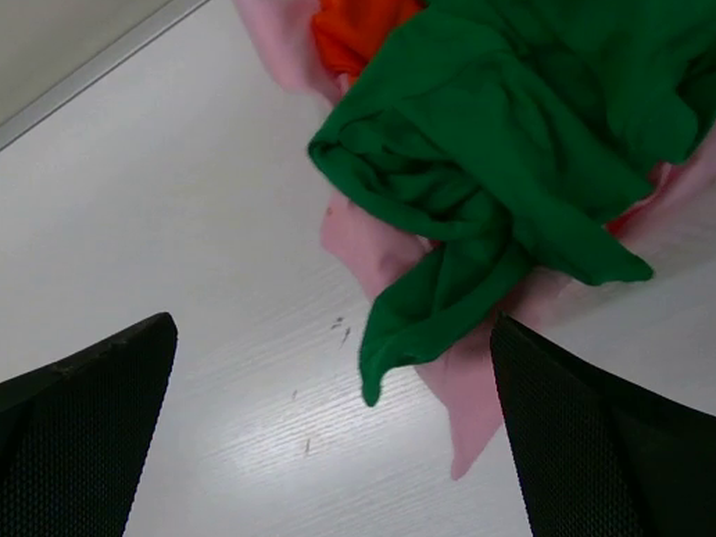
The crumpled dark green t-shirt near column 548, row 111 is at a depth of 24.9 centimeters.
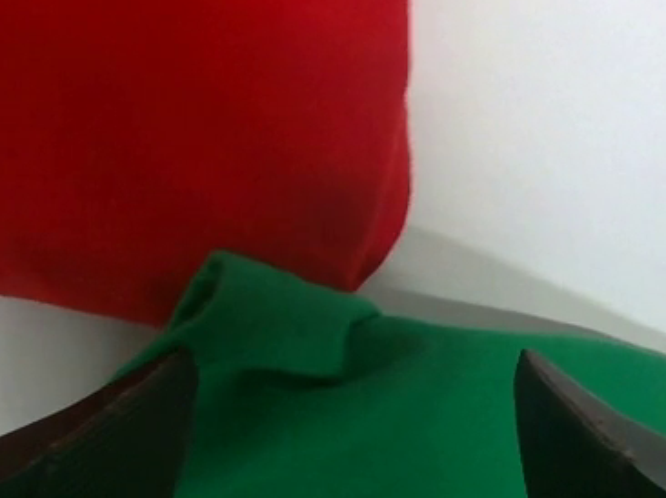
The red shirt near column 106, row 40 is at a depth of 13.5 centimeters.
